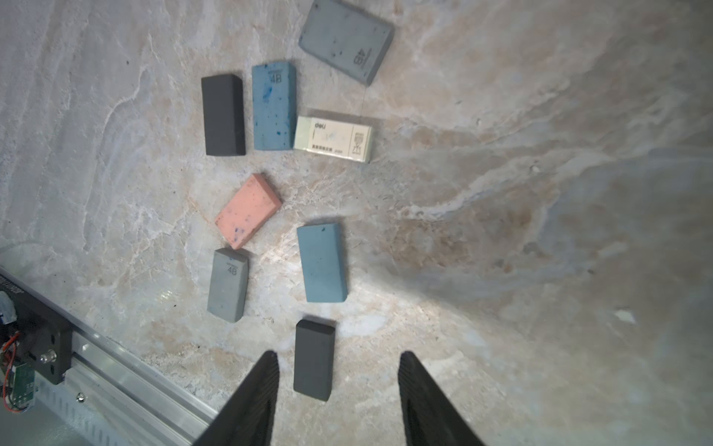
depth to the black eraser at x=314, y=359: 161 millimeters
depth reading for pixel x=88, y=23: 193 millimeters
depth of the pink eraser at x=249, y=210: 160 millimeters
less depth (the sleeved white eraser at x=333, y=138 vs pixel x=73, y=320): The sleeved white eraser at x=333, y=138
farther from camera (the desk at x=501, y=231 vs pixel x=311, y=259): Pixel x=311, y=259
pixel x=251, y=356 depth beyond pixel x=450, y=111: 62 millimeters
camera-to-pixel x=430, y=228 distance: 137 millimeters
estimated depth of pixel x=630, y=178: 109 millimeters
